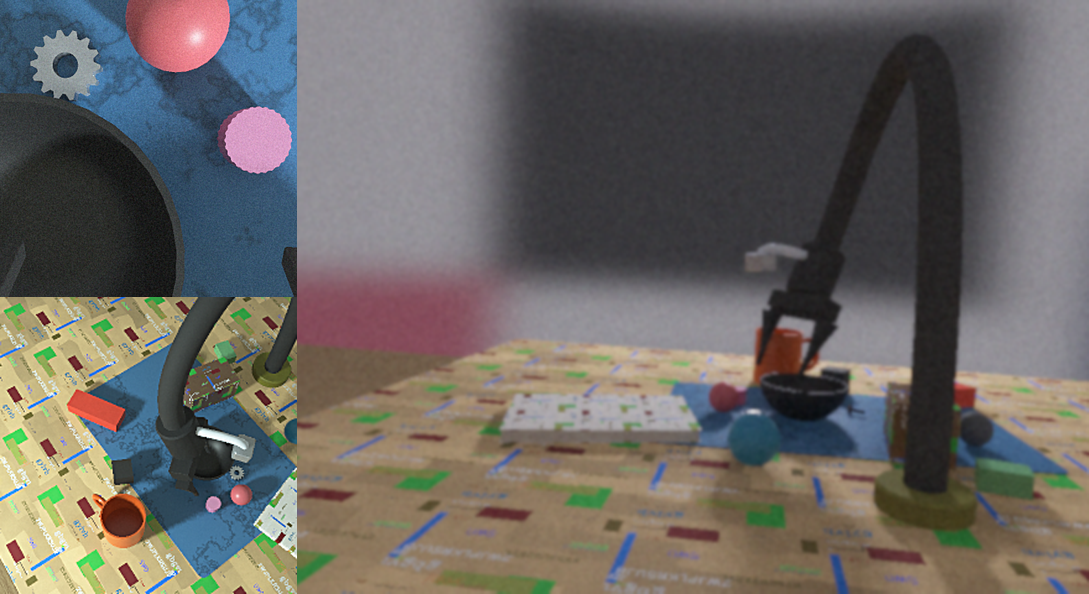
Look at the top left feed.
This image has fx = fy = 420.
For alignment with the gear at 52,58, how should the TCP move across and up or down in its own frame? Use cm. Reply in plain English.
The end effector points straight at the gear at 52,58 after shifting 4.7 centimeters to the left and 5.0 centimeters up.
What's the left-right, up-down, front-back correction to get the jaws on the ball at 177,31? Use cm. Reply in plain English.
Expressed in the hand's own frame, the displacement to the ball at 177,31 is 0.8 centimeters to the right, 6.7 centimeters up and 4.3 centimeters forward.
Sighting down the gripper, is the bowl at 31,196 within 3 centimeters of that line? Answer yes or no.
No.
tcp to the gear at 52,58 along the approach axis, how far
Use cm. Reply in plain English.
Looking down the gripper's axis, the fingertips are behind the gear at 52,58 by 7.1 centimeters.
